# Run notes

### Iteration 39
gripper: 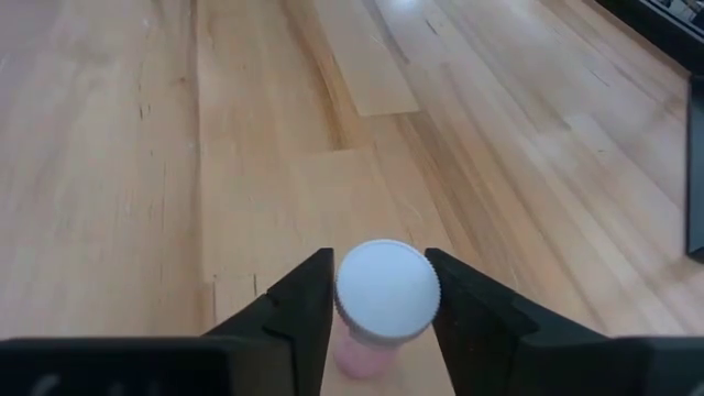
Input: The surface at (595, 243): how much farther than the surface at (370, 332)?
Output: by 9.8cm
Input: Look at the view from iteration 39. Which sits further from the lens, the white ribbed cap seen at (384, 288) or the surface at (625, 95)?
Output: The surface at (625, 95) sits farther back.

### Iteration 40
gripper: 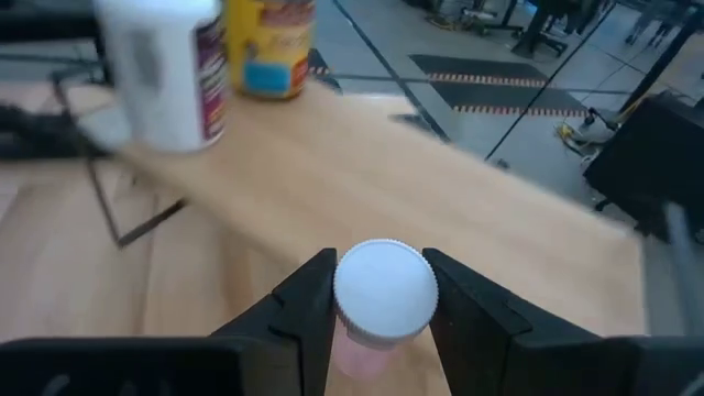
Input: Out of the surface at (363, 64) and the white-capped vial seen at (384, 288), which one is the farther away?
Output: The farther one is the surface at (363, 64).
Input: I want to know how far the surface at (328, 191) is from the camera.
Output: The depth is 25.6cm.
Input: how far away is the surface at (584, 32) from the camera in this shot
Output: I'd say 431.6cm.
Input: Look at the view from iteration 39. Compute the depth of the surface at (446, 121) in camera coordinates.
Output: 22.4cm.
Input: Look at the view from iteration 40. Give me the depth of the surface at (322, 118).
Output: About 32.2cm.
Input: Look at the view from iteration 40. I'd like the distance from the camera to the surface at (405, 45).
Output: It's 332.5cm away.
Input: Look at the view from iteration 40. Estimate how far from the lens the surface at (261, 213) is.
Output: Estimated at 23.1cm.
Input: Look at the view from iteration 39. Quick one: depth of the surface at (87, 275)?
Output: Its depth is about 14.4cm.
